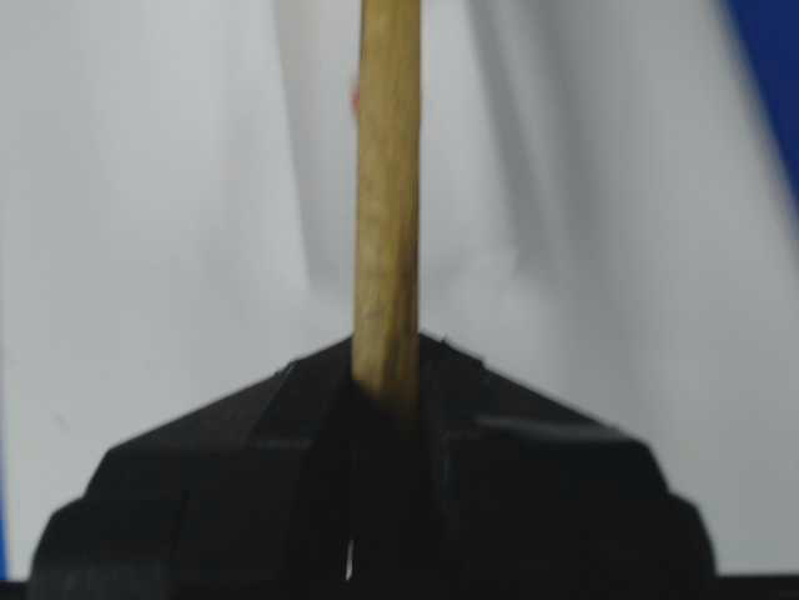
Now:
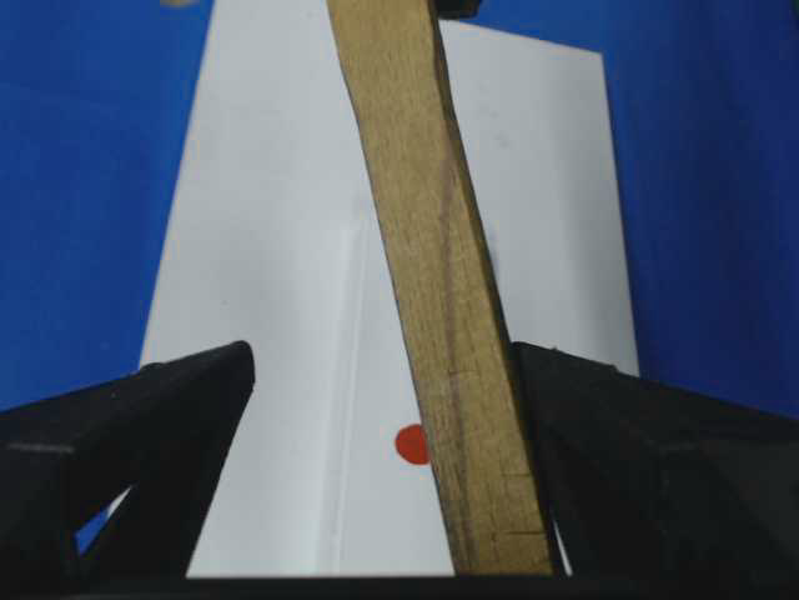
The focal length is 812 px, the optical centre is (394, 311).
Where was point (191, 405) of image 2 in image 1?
on the gripper
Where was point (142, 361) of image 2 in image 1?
out of view
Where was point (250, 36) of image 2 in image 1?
out of view
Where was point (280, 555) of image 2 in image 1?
[207, 101]
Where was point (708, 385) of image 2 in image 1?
out of view
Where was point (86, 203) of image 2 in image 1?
out of view
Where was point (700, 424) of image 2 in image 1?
on the gripper
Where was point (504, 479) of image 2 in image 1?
moved
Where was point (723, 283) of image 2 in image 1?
out of view
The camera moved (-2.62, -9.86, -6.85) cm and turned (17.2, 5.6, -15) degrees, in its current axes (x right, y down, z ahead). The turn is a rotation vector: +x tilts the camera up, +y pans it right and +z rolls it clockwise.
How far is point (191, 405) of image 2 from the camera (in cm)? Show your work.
Match in image 1: it moves with the camera, so can't triangulate
Estimated depth ≈ 12.1 cm
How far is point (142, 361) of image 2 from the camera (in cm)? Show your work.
Match in image 1: out of view, so can't triangulate
Estimated depth ≈ 33.4 cm
